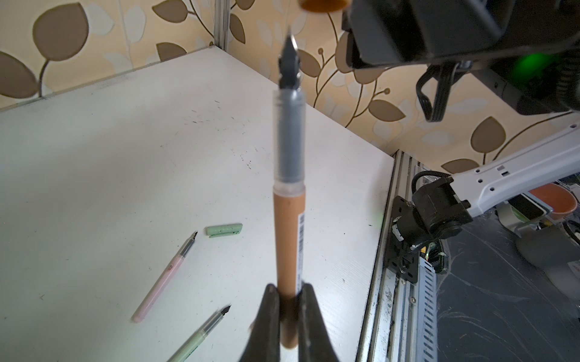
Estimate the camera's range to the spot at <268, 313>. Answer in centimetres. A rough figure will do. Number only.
7
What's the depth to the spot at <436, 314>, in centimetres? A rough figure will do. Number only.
38
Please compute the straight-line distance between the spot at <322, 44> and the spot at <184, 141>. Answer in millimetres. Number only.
484
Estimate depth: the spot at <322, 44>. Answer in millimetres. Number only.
614
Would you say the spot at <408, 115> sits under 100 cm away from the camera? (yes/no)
yes
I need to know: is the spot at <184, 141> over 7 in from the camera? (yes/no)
yes
